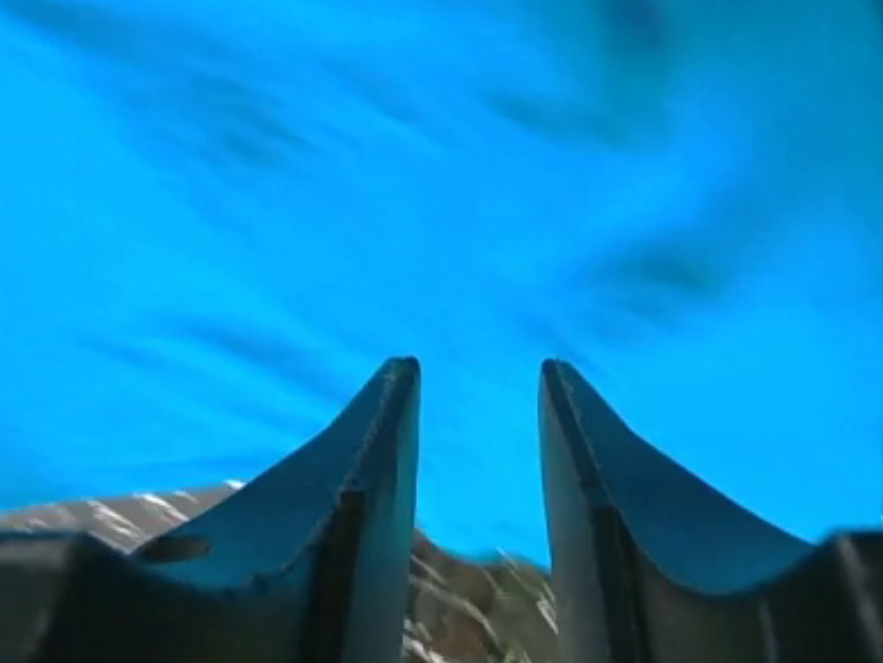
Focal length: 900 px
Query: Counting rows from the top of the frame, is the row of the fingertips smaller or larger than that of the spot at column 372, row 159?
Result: Larger
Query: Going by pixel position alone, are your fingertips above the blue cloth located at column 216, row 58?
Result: No
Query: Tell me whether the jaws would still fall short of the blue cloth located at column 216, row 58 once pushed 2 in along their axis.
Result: Yes
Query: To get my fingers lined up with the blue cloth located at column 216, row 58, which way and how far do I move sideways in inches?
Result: Left by 2.5 in
